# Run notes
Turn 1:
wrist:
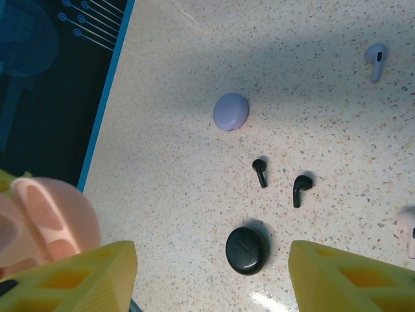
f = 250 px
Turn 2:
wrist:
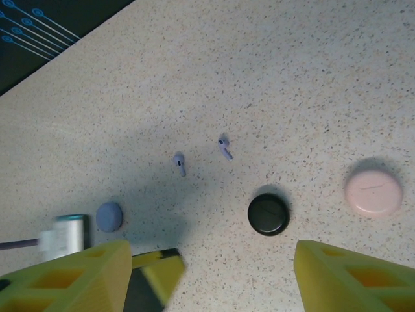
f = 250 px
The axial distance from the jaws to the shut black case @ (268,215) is 6.4 inches.
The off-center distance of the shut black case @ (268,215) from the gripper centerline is 2.6 inches to the right.
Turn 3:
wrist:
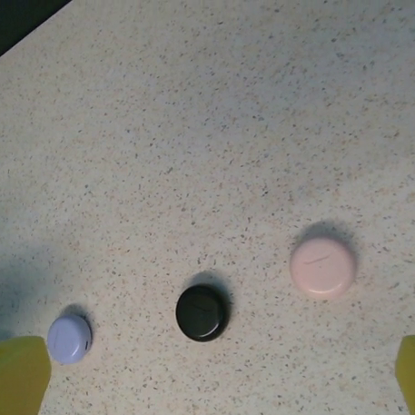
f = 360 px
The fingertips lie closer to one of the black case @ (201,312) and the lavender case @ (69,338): the black case.
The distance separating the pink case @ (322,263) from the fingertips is 7.4 inches.
